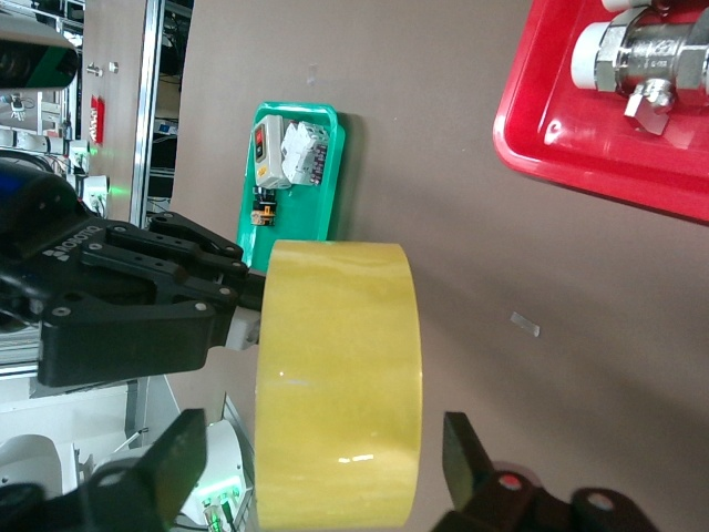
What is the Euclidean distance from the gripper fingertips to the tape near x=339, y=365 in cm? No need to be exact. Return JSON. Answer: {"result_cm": 4}
